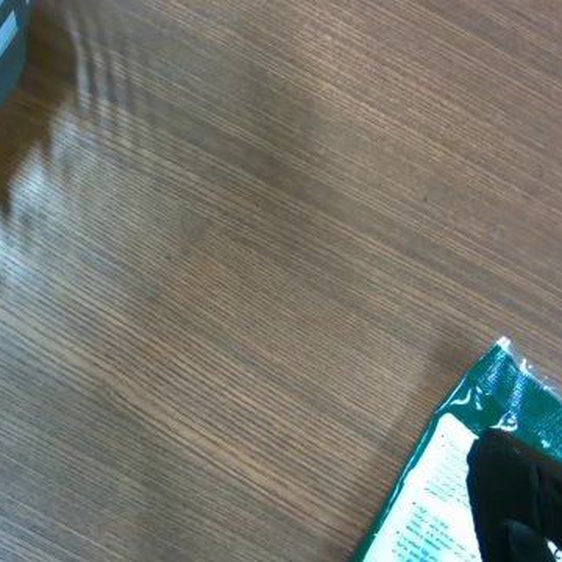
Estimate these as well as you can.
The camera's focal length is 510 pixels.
> Tell me the distance from the camera to the green packet near [501, 398]. Reply in plain English.
I'd say 249mm.
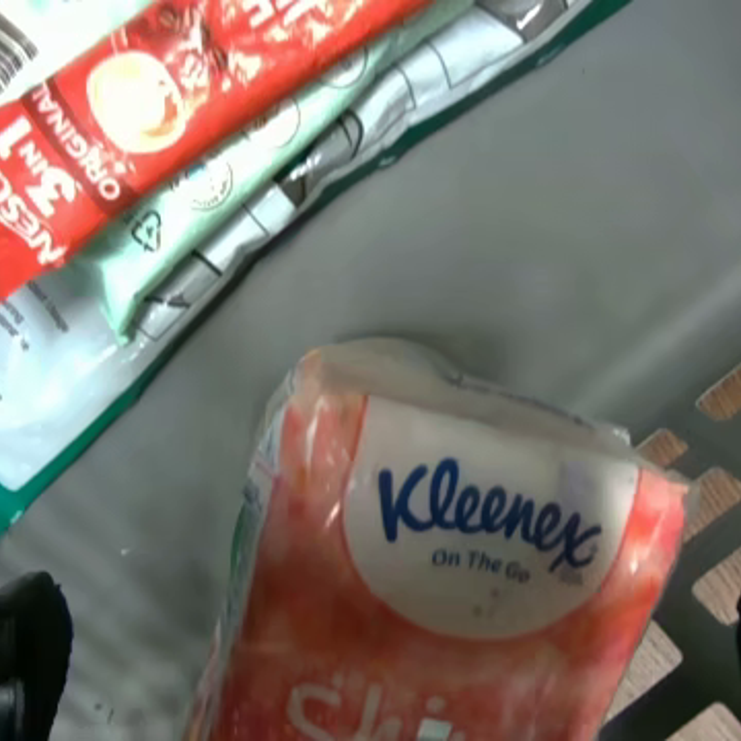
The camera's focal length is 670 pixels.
> Tell me the distance from the camera to the red packet near [13, 192]. Reply in plain English.
I'd say 126mm.
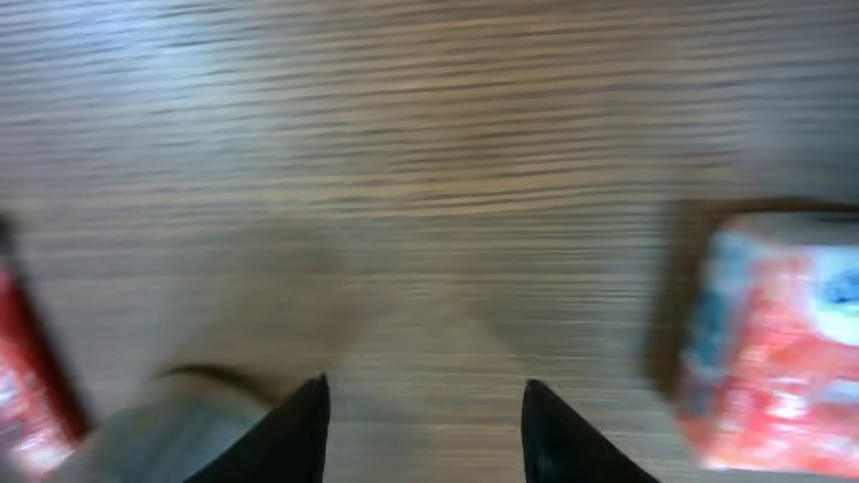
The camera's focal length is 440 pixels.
> Tell me the distance from the camera to the orange Kleenex tissue pack near [768, 400]. Reply in plain English.
I'd say 114mm.
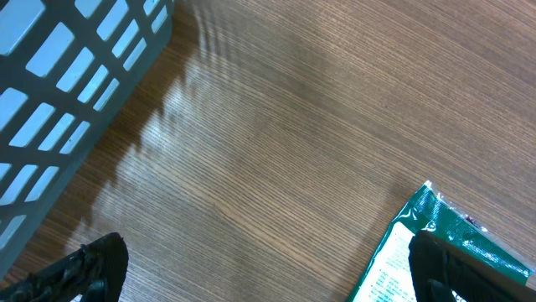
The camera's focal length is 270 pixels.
> Tell me the distance from the camera to the green packet near [429, 213]. Reply in plain English.
I'd say 249mm.
